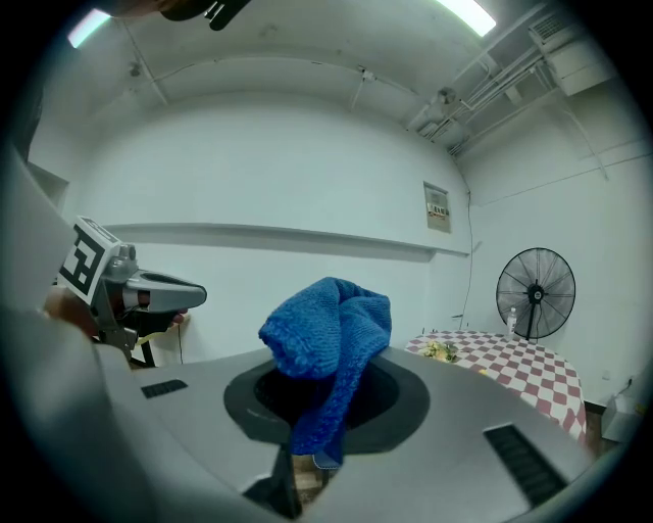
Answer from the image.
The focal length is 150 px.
The offset in depth of the spot at (432, 197) relative to the spot at (263, 294) is 33 cm.
Along the camera's viewing axis, the blue cloth at (333, 345) is 7 cm out.
From the lens, the spot at (378, 246) is about 139 cm away.
Measured from the camera, the spot at (466, 205) is 160 cm away.
Seen from the camera, the spot at (390, 216) lies at a depth of 126 cm.
The distance from the camera to the spot at (349, 254) comes out to 131 cm.
The spot at (389, 294) lies at roughly 141 cm from the camera.
Between the blue cloth at (333, 345) and the spot at (390, 216), the distance is 137 cm.
